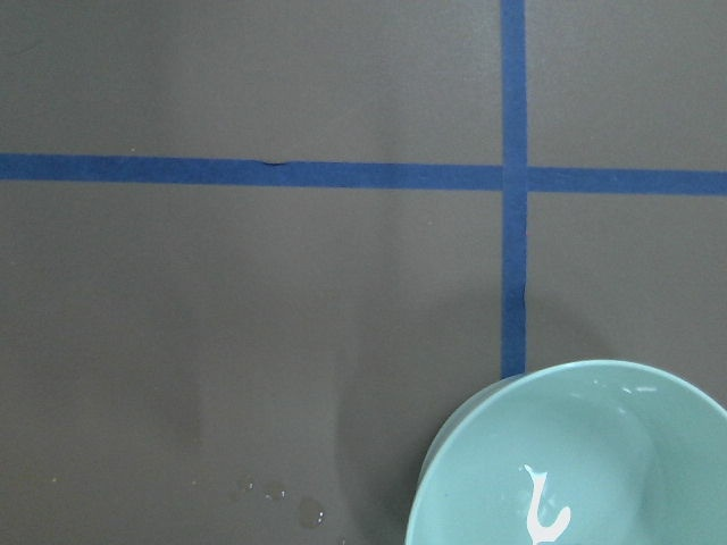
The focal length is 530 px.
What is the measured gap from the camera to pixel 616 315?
0.690 feet

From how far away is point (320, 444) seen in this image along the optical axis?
203mm

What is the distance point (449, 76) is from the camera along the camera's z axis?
0.207m

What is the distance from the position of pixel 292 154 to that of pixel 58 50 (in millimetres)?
96

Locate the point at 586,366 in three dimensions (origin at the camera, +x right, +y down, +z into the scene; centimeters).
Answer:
(7.0, 2.9, 16.5)

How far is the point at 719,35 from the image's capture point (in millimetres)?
214

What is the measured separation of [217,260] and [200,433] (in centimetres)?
6.6

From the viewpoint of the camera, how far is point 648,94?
21.2 cm

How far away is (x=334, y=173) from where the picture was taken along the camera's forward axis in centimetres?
20.4

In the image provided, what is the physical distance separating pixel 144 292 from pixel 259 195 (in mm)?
57

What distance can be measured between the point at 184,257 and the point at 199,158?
0.038 meters

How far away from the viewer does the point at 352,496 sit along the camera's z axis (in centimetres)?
20.3

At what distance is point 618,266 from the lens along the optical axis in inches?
8.29

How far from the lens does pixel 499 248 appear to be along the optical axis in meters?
0.208

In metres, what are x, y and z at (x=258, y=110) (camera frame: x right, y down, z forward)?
(-0.040, -0.063, 0.203)

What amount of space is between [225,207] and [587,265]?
0.144m

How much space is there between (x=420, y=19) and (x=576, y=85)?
0.067 metres

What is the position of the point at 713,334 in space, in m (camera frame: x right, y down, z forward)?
(0.142, 0.024, 0.212)
